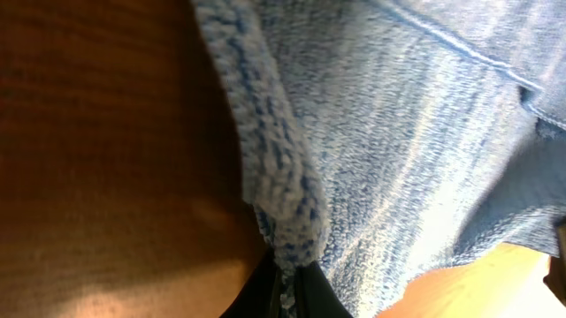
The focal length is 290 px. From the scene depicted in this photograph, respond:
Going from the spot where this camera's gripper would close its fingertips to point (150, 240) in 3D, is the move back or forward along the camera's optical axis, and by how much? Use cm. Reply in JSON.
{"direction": "back", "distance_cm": 2.2}

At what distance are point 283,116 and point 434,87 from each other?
7.5cm

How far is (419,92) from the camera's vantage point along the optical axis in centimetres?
11.1

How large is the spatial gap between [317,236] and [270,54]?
0.057 metres

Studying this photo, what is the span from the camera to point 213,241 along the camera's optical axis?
8.5cm

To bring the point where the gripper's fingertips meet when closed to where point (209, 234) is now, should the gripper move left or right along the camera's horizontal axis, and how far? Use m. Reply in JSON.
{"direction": "left", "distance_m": 0.021}

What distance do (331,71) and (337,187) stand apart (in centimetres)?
4.1

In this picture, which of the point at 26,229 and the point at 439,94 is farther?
the point at 439,94

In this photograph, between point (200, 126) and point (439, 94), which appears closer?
point (200, 126)

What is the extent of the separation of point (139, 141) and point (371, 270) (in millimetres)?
123

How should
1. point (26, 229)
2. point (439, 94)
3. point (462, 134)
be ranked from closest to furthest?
point (26, 229), point (439, 94), point (462, 134)

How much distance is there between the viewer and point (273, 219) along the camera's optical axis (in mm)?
82

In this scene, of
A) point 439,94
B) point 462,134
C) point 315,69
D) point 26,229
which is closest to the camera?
point 26,229

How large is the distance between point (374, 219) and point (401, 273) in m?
0.066

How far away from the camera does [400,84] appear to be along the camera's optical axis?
0.102m

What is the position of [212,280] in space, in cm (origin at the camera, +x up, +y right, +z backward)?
(-3.9, -2.4, -9.2)

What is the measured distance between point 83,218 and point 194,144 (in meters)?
0.028

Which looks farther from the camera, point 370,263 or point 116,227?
point 370,263

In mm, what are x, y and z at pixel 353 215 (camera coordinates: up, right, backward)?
(-22, 27, -113)

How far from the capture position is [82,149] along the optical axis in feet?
0.184

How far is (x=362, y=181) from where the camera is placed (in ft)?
0.362

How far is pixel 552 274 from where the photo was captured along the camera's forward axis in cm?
21.2

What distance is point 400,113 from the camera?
0.356 feet

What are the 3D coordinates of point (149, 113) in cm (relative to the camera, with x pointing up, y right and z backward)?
(1.0, -2.9, -6.1)

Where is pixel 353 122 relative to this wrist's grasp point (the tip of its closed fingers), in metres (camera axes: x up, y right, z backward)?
(0.046, 0.024, -0.001)

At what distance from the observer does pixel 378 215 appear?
126 millimetres

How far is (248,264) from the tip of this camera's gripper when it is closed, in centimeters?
1.3
